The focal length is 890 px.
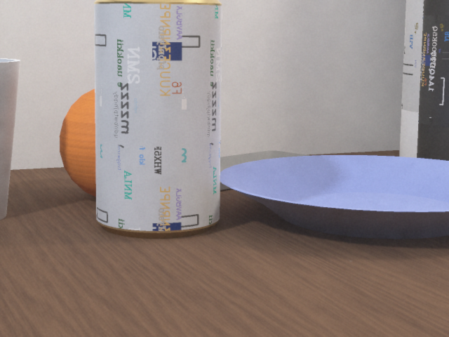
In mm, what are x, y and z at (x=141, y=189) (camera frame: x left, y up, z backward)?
(41, -11, -445)

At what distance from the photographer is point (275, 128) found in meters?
0.734

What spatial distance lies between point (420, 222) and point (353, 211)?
0.037m

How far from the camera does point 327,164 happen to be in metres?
0.585

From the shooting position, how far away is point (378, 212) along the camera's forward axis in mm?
422

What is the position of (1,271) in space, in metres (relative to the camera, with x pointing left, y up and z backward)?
(0.098, -0.045, -0.390)

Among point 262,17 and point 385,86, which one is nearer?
point 262,17

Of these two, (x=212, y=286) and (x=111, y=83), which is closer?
(x=212, y=286)

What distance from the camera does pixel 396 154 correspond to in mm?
759

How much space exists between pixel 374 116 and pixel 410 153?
0.061 meters

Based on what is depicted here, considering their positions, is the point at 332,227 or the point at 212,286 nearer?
the point at 212,286

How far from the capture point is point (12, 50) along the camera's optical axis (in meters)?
0.643

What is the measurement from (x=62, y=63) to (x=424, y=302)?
387 millimetres

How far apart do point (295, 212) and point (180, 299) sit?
0.119 metres

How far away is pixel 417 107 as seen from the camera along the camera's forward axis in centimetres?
70.9

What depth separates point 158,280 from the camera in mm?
380

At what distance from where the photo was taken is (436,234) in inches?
18.08

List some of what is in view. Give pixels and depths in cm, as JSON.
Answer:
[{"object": "can", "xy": [158, 116], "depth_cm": 43.8}]
